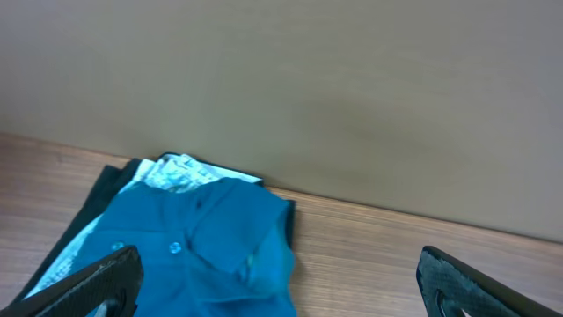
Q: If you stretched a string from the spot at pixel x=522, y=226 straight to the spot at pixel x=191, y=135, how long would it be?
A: ~573 millimeters.
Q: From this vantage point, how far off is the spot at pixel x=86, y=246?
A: ~304 millimeters.
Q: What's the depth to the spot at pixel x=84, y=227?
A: ~369 millimeters.
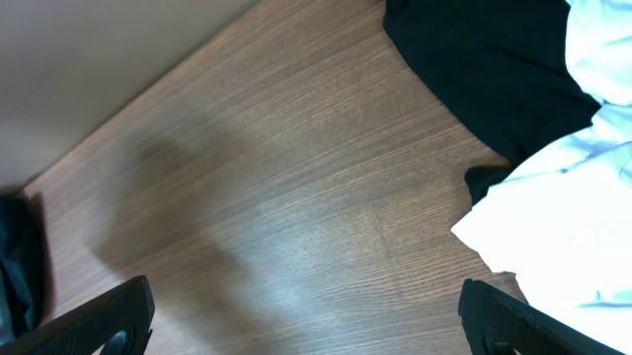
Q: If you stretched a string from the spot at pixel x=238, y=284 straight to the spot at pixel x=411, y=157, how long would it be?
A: ~251 millimeters.
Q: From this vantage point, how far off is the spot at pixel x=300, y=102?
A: ~366 millimeters.
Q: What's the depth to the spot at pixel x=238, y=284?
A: ~388 millimeters.
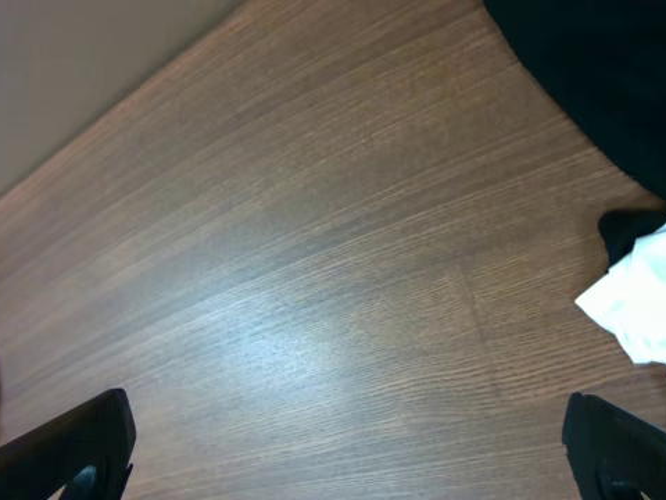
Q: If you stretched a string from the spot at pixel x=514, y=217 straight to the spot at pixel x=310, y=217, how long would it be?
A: ~158 millimeters.
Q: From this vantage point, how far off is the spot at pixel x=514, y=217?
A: ~294 millimeters.
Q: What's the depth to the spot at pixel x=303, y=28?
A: ~375 millimeters.
